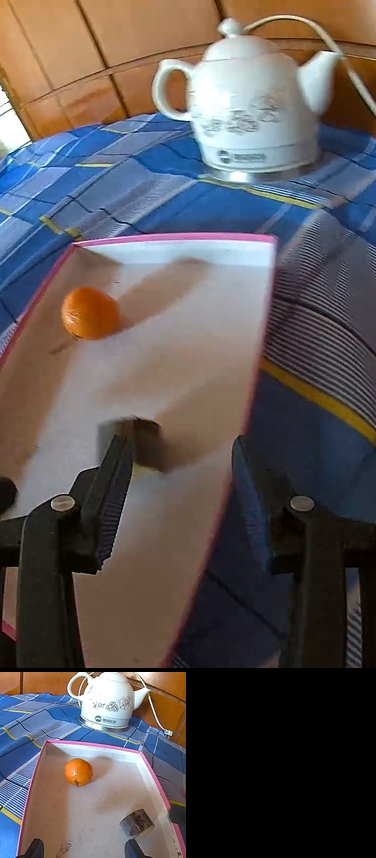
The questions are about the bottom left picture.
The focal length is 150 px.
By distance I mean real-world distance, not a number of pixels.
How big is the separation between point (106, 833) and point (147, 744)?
31.0 centimetres

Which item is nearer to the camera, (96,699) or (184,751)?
(96,699)

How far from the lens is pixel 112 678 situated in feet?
1.232

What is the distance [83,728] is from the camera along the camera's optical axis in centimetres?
41.7

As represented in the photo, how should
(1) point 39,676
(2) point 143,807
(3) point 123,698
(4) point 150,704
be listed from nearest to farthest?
(2) point 143,807 < (3) point 123,698 < (4) point 150,704 < (1) point 39,676

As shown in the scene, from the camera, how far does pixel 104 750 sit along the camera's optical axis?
0.974 ft

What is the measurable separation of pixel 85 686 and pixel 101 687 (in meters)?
0.255

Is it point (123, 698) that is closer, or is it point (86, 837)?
point (86, 837)

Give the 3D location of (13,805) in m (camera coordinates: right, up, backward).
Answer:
(-0.107, -0.050, -0.182)

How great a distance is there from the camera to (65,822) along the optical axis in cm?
17.7

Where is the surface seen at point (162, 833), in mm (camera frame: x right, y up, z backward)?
(103, -93, -189)

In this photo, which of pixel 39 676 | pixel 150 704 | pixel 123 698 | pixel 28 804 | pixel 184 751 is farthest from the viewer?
pixel 39 676

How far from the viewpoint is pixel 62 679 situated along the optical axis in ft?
2.005

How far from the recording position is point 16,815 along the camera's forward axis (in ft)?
0.560

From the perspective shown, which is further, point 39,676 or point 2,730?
point 39,676

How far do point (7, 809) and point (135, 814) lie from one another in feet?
0.541

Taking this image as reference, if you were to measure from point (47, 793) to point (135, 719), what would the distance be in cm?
48.0

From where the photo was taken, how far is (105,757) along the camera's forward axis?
0.998 feet

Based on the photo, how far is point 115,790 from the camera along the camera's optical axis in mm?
240

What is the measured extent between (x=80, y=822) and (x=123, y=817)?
0.061 m

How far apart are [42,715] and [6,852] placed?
0.375 meters

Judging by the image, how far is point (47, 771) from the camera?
243 mm

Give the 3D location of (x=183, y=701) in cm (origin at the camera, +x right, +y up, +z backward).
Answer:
(33.3, 25.7, -46.8)
